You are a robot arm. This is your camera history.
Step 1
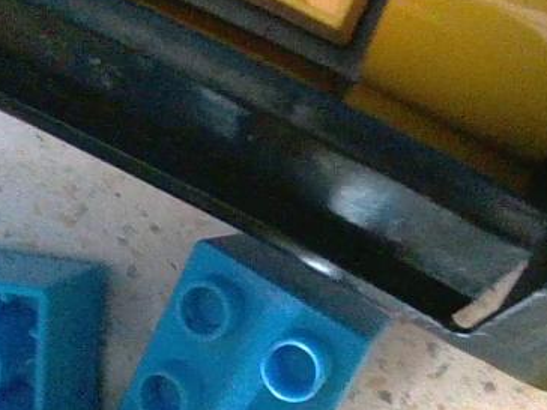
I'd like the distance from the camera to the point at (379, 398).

Roughly 4.3 inches

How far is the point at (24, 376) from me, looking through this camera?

Roughly 4.3 inches

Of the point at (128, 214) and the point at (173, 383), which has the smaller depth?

The point at (173, 383)

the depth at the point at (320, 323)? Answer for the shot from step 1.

Roughly 3.6 inches

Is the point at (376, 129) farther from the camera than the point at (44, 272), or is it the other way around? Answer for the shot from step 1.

The point at (44, 272)

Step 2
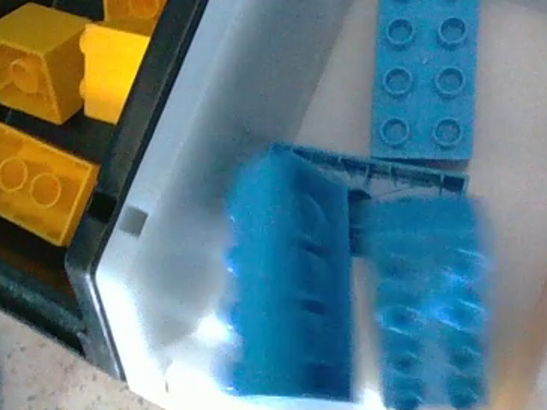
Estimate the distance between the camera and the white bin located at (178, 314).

Roughly 6.9 inches

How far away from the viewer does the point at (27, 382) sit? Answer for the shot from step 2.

Roughly 9.4 inches

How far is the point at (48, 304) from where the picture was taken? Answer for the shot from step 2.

Roughly 7.5 inches

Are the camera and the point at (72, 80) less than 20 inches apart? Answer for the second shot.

Yes

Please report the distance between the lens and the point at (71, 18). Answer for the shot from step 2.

Roughly 9.0 inches

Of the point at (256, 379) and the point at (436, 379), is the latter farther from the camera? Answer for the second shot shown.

Yes

